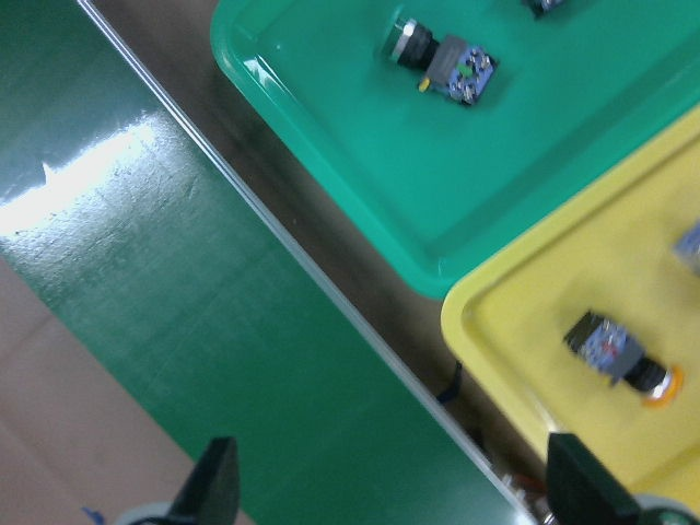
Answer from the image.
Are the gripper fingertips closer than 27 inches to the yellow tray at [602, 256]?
Yes.
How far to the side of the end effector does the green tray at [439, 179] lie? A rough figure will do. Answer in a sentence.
My estimate is 2 inches right.
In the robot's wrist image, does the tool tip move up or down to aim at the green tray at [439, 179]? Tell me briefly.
Up, toward the green tray at [439, 179].
